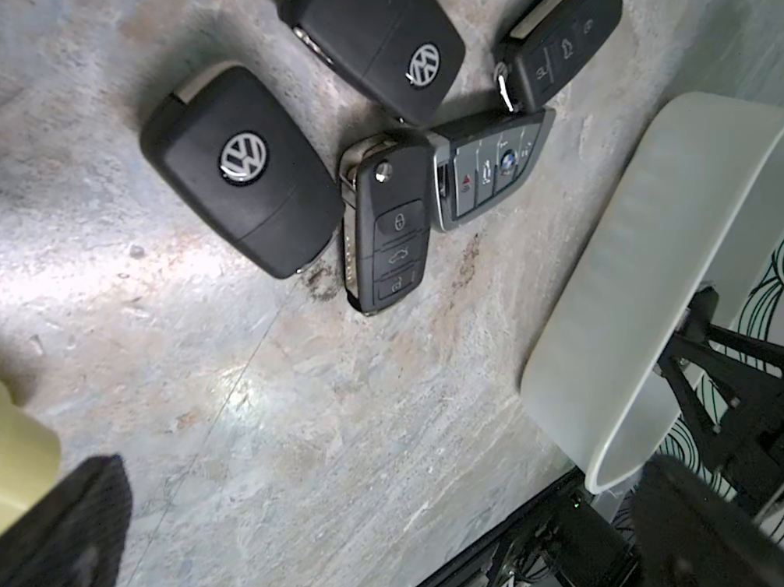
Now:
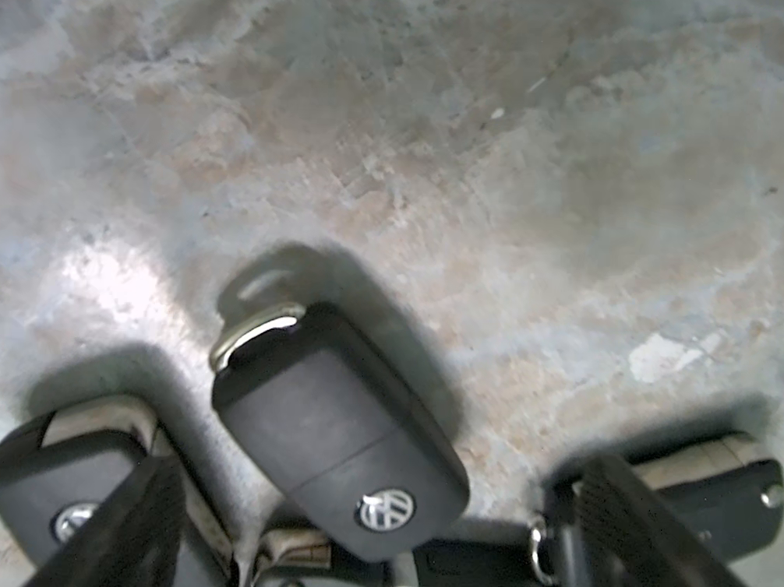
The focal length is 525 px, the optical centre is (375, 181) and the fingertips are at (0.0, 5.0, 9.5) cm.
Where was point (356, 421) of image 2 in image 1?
out of view
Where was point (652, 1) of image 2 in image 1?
out of view
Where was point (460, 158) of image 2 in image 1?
out of view
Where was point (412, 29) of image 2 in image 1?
out of view
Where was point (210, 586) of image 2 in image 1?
[330, 191]
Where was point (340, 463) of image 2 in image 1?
[387, 36]
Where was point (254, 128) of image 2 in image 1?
out of view
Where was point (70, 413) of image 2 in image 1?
[185, 83]
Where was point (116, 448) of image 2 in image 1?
[242, 79]
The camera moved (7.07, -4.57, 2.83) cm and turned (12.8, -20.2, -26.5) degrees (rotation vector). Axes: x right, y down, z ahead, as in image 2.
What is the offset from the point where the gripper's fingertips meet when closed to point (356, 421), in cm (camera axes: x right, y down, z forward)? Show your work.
Match in image 1: out of view, so can't triangulate
Depth by eye ≈ 10.8 cm
Right of the camera ≈ -0.4 cm
Down from the camera ≈ 4.6 cm
From the fingertips = (right, down, depth) - fingertips = (-0.4, 4.6, 10.8) - (0.0, 5.0, 9.5) = (-0.4, -0.4, 1.3) cm
Is that point where the fingertips would close? maybe
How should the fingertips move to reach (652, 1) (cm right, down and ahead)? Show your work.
Match in image 1: out of view, so can't triangulate
Depth by eye ≈ 10.0 cm
Right of the camera ≈ 5.3 cm
Down from the camera ≈ -3.2 cm
From the fingertips = (right, down, depth) - fingertips = (5.3, -3.2, 10.0) - (0.0, 5.0, 9.5) = (5.3, -8.2, 0.5) cm
Is that point where the fingertips would close? no
